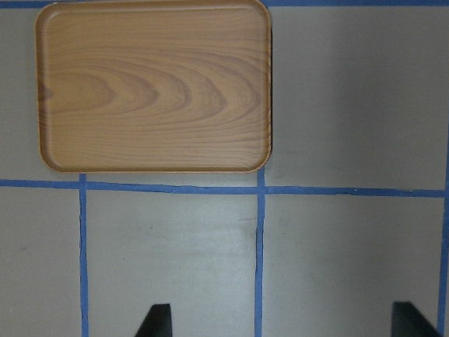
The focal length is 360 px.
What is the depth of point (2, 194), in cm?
49.7
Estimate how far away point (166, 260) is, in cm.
49.1
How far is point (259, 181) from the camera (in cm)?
47.7
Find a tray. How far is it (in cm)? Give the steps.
Location: (152, 85)
Edges: (38, 85), (270, 84)
Apparent span = √((270 − 38)² + (85 − 84)²) = 232 px
Physical span ≈ 30.9 cm
Distance = focal length × physical span ÷ apparent span = 360 × 30.9 ÷ 232 = 47.9 cm
